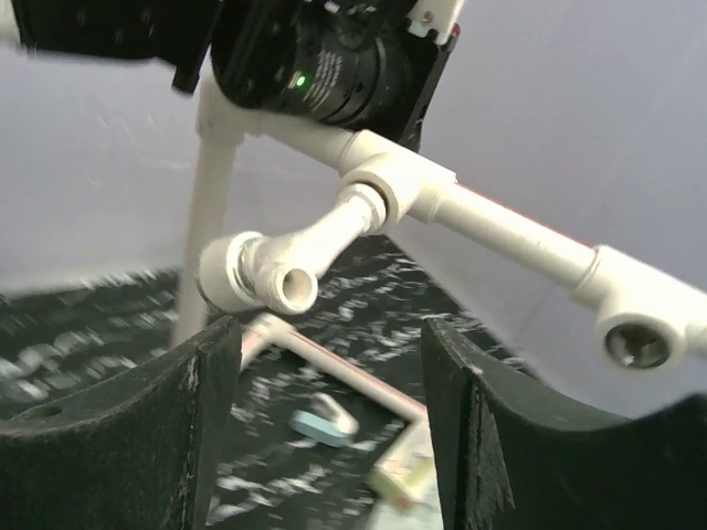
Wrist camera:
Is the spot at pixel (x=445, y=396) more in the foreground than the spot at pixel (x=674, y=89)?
Yes
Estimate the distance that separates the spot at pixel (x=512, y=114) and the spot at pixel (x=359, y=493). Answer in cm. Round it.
60
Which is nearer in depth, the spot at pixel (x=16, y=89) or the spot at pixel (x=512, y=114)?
spot at pixel (x=16, y=89)
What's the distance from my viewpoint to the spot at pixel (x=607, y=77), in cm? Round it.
65
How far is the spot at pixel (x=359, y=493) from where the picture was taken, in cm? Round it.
53
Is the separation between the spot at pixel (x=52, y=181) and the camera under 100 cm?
Yes
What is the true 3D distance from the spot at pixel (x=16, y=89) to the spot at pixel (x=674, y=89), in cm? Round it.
78
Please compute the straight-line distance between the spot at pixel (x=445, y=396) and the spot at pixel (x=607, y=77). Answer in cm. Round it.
69
